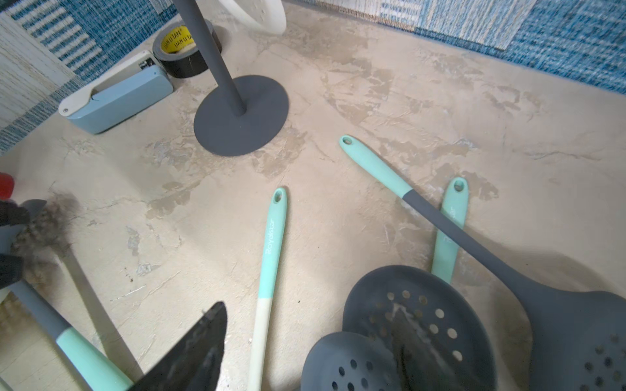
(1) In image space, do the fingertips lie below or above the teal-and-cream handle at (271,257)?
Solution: In the picture, the fingertips are below the teal-and-cream handle at (271,257).
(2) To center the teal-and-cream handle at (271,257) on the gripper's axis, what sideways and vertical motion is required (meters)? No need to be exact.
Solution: The alignment correction needed for the teal-and-cream handle at (271,257) in the gripper frame is 0.04 meters to the left and 0.07 meters down.
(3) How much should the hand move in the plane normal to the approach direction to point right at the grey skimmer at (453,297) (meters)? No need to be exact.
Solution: The alignment correction needed for the grey skimmer at (453,297) in the gripper frame is 0.10 meters to the right and 0.04 meters down.
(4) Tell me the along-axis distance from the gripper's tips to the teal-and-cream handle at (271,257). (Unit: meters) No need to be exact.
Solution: 0.11 meters ahead.
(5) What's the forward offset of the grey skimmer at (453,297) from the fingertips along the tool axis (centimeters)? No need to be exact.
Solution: About 4 centimeters.
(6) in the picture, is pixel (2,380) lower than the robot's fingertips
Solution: Yes.
